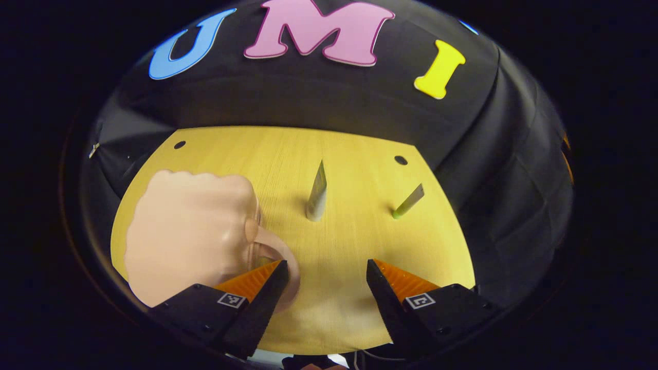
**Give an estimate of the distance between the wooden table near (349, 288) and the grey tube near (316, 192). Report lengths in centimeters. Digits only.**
21.2

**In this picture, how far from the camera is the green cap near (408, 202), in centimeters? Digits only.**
33.6

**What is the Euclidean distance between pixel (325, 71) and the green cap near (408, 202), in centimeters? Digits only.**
45.4

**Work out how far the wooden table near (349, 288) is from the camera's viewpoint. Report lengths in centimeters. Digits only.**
25.2

